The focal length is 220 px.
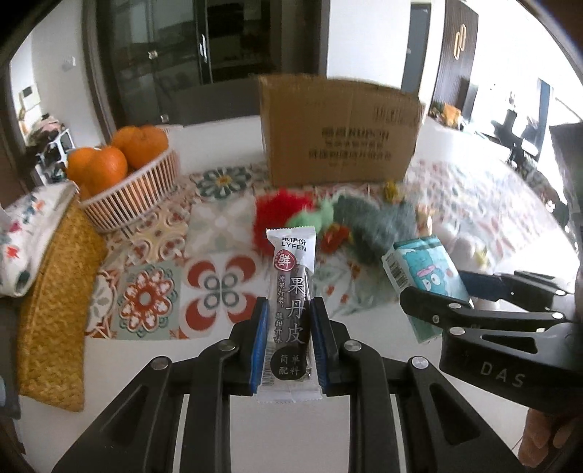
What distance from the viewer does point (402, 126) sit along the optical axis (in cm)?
26.0

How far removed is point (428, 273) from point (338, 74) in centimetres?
151.3

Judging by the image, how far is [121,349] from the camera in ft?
0.553

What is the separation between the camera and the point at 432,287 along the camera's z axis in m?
0.126

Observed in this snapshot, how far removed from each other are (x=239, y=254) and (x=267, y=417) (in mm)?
173

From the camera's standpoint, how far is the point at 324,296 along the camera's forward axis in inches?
8.58

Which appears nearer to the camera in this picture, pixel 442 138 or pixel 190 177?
pixel 190 177

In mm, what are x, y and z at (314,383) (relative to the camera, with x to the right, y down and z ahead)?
(13, 71, 101)

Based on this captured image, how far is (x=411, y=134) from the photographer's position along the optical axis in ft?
0.887

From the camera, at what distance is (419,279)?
0.129 m

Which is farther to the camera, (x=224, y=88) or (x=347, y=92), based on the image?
(x=224, y=88)

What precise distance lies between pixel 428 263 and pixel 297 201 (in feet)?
0.442

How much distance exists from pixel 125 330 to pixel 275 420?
0.178m

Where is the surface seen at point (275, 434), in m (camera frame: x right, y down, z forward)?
(-0.011, 0.152, 0.135)

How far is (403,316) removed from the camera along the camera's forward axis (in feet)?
0.658

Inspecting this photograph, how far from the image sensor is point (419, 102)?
0.751ft

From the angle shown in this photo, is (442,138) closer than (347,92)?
No

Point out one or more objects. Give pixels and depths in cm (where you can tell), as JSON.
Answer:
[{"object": "woven straw mat", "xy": [55, 302]}, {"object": "long dark snack bar", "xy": [290, 309], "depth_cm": 11.3}, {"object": "tissue pack", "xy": [423, 277], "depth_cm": 13.0}, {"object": "white basket", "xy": [131, 193], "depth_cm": 25.0}]
